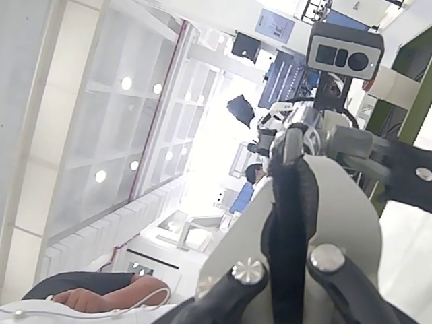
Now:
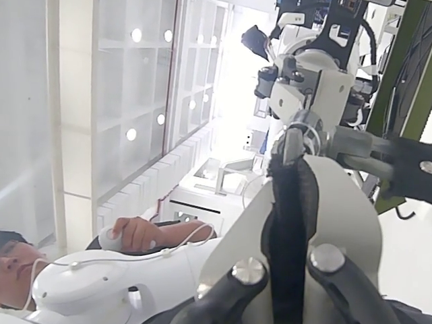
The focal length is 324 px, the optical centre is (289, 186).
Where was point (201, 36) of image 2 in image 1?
[190, 93]
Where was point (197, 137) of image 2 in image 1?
[168, 187]
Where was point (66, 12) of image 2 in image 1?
[61, 51]
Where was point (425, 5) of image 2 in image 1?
[390, 108]
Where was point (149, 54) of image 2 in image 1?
[136, 102]
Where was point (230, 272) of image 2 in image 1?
on the gripper
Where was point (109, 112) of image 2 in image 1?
[82, 151]
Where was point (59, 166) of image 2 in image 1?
[16, 197]
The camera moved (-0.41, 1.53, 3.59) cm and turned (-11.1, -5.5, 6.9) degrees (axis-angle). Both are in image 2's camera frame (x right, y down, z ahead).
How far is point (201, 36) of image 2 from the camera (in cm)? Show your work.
Same point in image 1: (190, 93)
Lens distortion: small
Without the rotation = (190, 93) rotated by (11.1, 5.5, -6.9) degrees = (202, 36)
Disparity in x = 202 − 201 = 1 px, too small to triangulate
Depth ≈ 594.5 cm
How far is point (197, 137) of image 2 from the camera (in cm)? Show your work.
Same point in image 1: (168, 187)
Lens distortion: small
Without the rotation = (168, 187) rotated by (11.1, 5.5, -6.9) degrees = (198, 137)
Disparity in x = 198 − 197 = 1 px, too small to triangulate
Depth ≈ 641.4 cm
